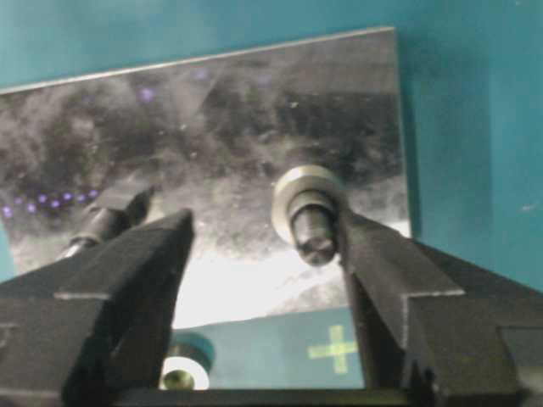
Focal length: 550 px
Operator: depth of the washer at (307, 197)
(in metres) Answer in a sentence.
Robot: I'd say 0.168 m.
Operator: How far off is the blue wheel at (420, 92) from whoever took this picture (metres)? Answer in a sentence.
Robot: I don't see the blue wheel anywhere in the frame.
